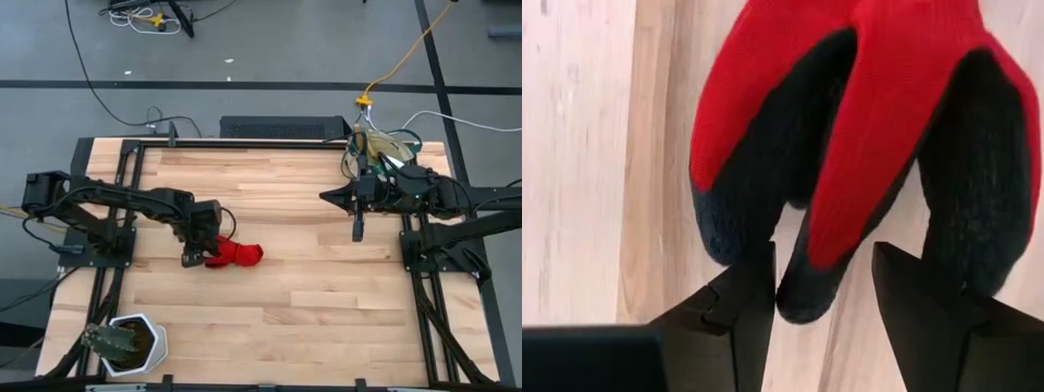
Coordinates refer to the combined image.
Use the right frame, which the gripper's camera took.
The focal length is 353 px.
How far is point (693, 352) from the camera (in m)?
0.044
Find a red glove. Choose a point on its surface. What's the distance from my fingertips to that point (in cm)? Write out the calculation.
Where the fingertips would meet: at (827, 260), depth ≈ 11.0 cm
Red glove: at (879, 120), depth ≈ 7.8 cm
Forward = object depth - fingertip depth = 7.8 - 11.0 = -3.2 cm
Right of the fingertips ≈ 0.9 cm
Down from the fingertips ≈ -3.6 cm
Total distance = √(forward² + right² + down²) = √((-3.2)² + 0.9² + (-3.6)²) = 4.9 cm
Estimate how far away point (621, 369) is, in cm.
3.6
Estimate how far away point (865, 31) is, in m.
0.077
